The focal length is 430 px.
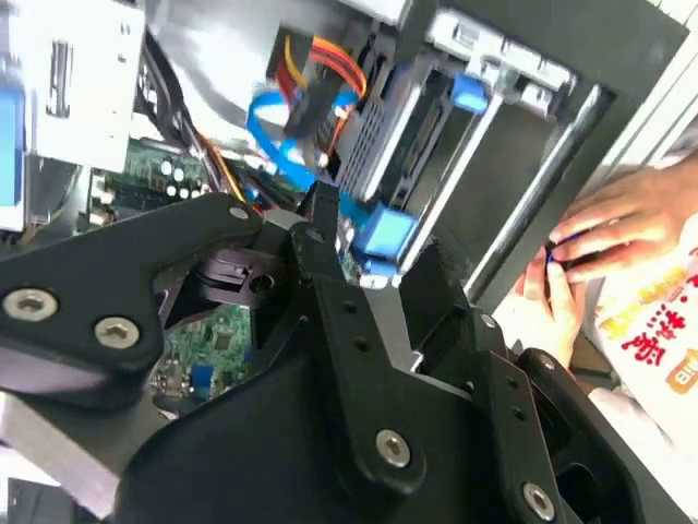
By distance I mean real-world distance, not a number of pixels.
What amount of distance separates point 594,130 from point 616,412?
2.098ft

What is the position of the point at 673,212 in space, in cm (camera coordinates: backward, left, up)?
(-43.1, -32.9, 4.8)

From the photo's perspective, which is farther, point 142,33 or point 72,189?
point 72,189

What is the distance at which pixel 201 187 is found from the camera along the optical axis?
33.5cm

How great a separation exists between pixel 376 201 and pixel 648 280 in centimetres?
64.3

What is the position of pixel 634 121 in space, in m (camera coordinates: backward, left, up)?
(-0.437, -0.293, 0.141)

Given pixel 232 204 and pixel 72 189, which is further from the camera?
pixel 72 189

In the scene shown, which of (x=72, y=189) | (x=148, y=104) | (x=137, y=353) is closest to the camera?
(x=137, y=353)

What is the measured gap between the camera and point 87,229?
1.097ft

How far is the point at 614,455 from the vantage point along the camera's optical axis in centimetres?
8.9

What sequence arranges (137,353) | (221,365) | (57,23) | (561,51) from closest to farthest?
(137,353) < (57,23) < (561,51) < (221,365)

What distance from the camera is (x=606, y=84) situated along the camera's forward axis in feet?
0.647

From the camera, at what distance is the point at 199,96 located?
317 millimetres

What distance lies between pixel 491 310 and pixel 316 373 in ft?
0.705

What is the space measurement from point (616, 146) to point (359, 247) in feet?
1.191

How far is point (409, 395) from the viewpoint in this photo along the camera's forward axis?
83mm

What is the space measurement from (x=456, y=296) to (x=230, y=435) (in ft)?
0.293

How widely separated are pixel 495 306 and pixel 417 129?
12.2 centimetres

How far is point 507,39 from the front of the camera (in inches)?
7.00

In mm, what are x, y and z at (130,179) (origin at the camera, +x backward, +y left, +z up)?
(-322, 162, 60)

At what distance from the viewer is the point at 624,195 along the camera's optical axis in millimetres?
440

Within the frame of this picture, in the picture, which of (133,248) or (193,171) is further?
(193,171)

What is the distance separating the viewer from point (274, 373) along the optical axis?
74mm
